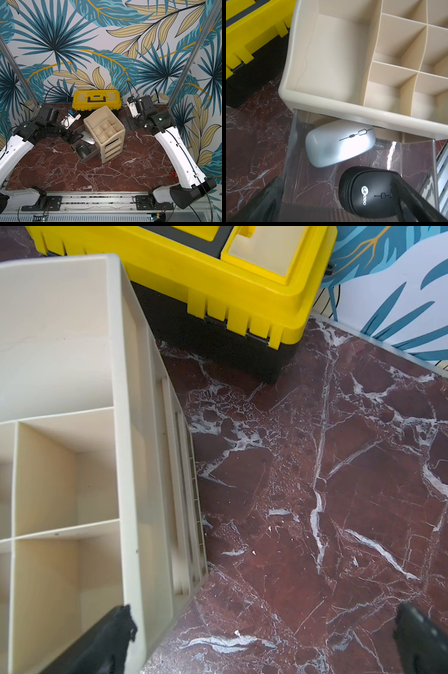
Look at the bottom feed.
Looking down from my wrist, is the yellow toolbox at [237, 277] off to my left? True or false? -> true
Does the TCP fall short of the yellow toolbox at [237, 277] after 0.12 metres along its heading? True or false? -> true
